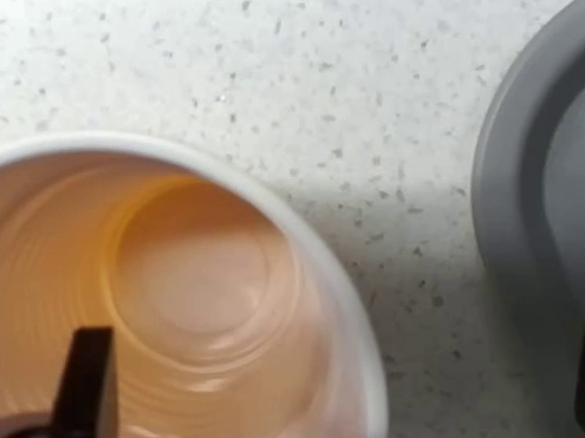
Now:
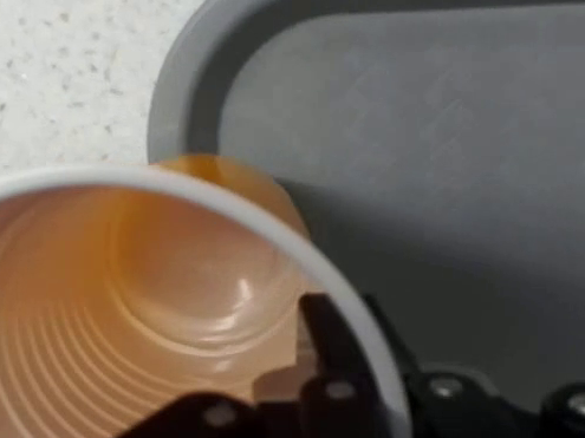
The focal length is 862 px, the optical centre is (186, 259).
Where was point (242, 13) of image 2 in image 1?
[551, 79]
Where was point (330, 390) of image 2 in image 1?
on the gripper
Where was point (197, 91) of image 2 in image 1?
[521, 178]
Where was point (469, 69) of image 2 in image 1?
out of view
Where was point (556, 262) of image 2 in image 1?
out of view
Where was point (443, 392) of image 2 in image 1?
on the gripper
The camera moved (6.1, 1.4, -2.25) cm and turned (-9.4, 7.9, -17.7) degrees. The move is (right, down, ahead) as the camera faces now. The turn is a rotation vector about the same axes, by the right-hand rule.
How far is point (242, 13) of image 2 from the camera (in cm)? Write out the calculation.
Same point in image 1: (551, 79)
Lens distortion: small
Without the rotation = (551, 79) rotated by (9.4, -7.9, 17.7) degrees = (487, 43)
Shift in x = 487 - 242 = 245 px
Pixels from centre = 487 - 186 = 301 px
Depth = (focal length * move right - pixels from centre * move ahead) / shift = (862 * 6.1 - 301 * (-2.25)) / 245 = (5258.2 - (-677.25)) / 245 = 5935.45 / 245 = 24.2 cm
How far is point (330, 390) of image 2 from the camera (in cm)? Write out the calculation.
Same point in image 1: it moves with the camera, so can't triangulate
Estimated depth: about 12.2 cm
